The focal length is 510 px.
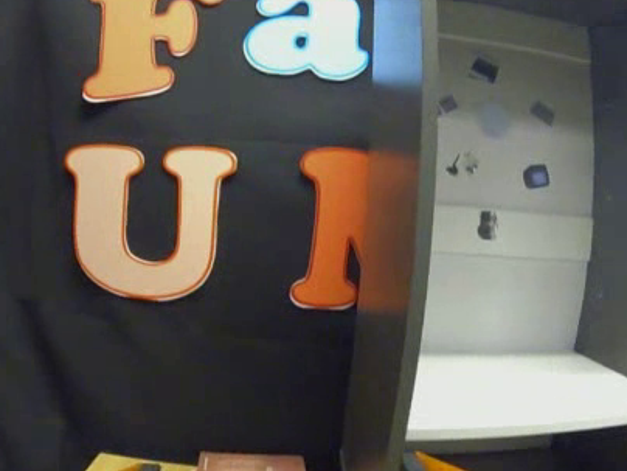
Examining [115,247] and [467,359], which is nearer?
[467,359]

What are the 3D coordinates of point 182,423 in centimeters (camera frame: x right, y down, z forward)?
(-25.7, 42.8, 90.3)

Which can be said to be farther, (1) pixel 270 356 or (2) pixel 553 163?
(1) pixel 270 356

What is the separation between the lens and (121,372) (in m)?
0.89

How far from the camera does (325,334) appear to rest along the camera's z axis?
875 mm

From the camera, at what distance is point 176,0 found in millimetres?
866

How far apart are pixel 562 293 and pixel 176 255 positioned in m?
0.67

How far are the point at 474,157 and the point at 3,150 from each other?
2.887ft

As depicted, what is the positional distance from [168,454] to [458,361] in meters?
0.65

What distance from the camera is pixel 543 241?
27.58 inches

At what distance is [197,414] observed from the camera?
0.90m

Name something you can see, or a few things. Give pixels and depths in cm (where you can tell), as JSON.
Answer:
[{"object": "dark grey cabinet", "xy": [396, 269]}, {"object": "pale shelf", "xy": [528, 397], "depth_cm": 50.6}]

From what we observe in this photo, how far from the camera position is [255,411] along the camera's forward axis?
890 mm

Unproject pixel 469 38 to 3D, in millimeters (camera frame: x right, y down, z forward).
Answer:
(253, -354, 707)

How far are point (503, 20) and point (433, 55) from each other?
0.43 meters

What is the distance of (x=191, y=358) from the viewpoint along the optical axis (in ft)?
2.93

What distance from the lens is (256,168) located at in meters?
0.88

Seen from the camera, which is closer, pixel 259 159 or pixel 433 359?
pixel 433 359
